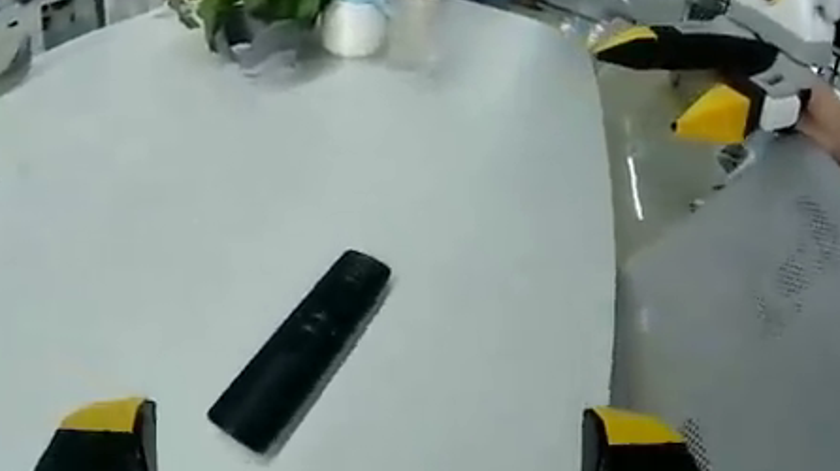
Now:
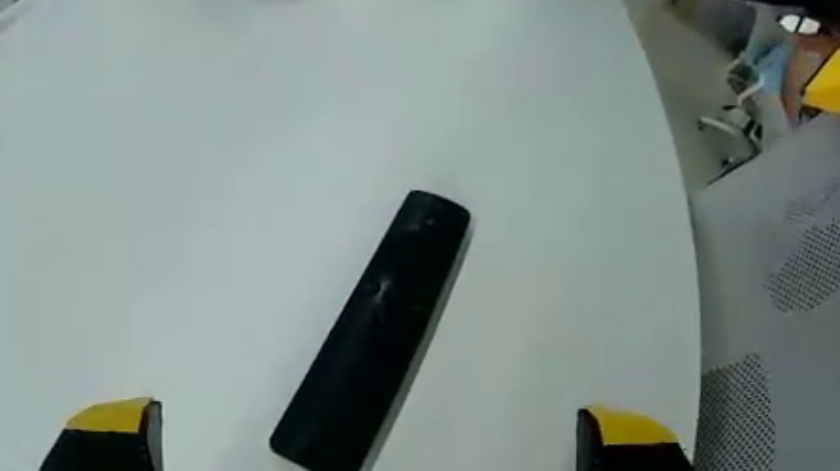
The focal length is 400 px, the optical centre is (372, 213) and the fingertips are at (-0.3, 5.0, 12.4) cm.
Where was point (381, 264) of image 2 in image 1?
[313, 300]
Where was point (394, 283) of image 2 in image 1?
[321, 315]
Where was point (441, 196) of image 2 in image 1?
[370, 256]
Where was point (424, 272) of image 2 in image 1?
[346, 309]
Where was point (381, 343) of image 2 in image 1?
[306, 355]
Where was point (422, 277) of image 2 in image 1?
[344, 313]
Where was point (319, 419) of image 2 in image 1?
[253, 402]
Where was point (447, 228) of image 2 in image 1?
[369, 280]
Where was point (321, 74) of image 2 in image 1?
[298, 154]
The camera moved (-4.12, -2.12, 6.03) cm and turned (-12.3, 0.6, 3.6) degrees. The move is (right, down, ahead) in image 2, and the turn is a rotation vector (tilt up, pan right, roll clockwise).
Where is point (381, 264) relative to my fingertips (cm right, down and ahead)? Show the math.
In image 1: (313, 300)
Lens distortion: small
With the camera's turn undone = (313, 300) rotated by (12.3, -0.6, -3.6) degrees = (313, 216)
Shift in x = 313 - 381 = -68 px
Pixels from centre = 313 - 372 = -59 px
Depth = (focal length * move right - pixels from centre * move ahead) / shift = (400 * (-4.12) - (-59) * 6.03) / (-68) = (-1648 - (-355.77)) / (-68) = -1292.23 / (-68) = 19.0 cm
Right of the camera = (x - centre x) * depth / focal length = (381 - 372) * 19.0 / 400 = 0.4 cm
Down from the camera = (y - centre y) * depth / focal length = (264 - 213) * 19.0 / 400 = 2.4 cm
Offset = (right, down, depth) - fingertips = (0.4, 2.4, 19.0) - (-0.3, 5.0, 12.4) = (0.7, -2.6, 6.6) cm
Is that point where the fingertips would close? no
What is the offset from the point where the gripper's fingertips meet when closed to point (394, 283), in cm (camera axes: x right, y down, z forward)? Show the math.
In image 1: (321, 315)
Lens distortion: small
With the camera's turn undone = (321, 315) rotated by (12.3, -0.6, -3.6) degrees = (322, 230)
Shift in x = 322 - 394 = -72 px
Pixels from centre = 322 - 372 = -50 px
Depth = (focal length * move right - pixels from centre * move ahead) / shift = (400 * (-4.12) - (-50) * 6.03) / (-72) = (-1648 - (-301.5)) / (-72) = -1346.5 / (-72) = 18.7 cm
Right of the camera = (x - centre x) * depth / focal length = (394 - 372) * 18.7 / 400 = 1.0 cm
Down from the camera = (y - centre y) * depth / focal length = (283 - 213) * 18.7 / 400 = 3.3 cm
Offset = (right, down, depth) - fingertips = (1.0, 3.3, 18.7) - (-0.3, 5.0, 12.4) = (1.3, -1.7, 6.3) cm
Is that point where the fingertips would close? no
